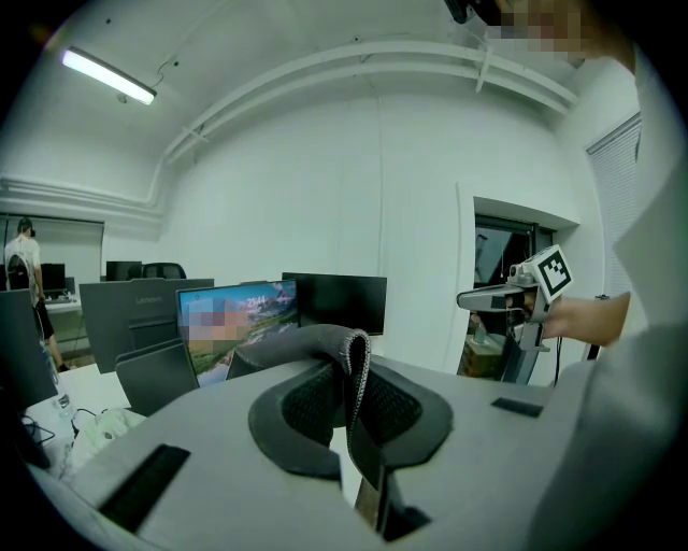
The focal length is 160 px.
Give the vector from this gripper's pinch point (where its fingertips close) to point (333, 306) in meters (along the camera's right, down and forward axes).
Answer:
(-0.064, 0.125, 0.786)

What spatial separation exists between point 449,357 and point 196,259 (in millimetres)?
2701

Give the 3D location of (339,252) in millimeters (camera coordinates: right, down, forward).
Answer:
(-31, -150, 1093)

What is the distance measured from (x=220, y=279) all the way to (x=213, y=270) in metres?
0.168

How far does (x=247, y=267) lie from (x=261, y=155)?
44.14 inches

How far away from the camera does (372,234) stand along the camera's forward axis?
1029mm

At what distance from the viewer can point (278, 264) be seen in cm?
123.3

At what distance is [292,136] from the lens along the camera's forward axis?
120.4cm

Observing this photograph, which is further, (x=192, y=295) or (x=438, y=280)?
(x=438, y=280)

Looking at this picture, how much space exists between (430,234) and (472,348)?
182.8 centimetres

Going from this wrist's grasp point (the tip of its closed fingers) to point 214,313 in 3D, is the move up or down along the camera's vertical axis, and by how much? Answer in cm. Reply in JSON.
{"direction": "down", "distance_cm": 5.6}

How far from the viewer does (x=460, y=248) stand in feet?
2.835

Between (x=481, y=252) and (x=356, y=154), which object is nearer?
(x=356, y=154)

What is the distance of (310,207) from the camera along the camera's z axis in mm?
1152

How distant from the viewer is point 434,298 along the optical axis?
925 millimetres

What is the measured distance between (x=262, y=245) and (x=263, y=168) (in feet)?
2.511

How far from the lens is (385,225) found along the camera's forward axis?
3.295 feet

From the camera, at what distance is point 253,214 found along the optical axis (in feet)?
4.306

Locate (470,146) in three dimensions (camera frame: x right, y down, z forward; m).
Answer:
(0.922, -0.931, 0.818)

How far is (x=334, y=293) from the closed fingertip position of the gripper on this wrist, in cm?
79.1

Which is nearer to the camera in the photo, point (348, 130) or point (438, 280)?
point (438, 280)

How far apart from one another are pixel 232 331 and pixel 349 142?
1414mm

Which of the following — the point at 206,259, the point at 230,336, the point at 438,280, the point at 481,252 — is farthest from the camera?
the point at 206,259

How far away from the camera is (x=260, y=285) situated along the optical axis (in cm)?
56.3

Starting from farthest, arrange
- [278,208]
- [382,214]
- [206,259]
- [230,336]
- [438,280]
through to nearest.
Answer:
[206,259]
[278,208]
[382,214]
[438,280]
[230,336]

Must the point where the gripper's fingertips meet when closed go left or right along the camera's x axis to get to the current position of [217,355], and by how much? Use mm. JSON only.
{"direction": "left", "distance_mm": 366}

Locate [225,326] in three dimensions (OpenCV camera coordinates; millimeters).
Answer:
(-350, 154, 405)
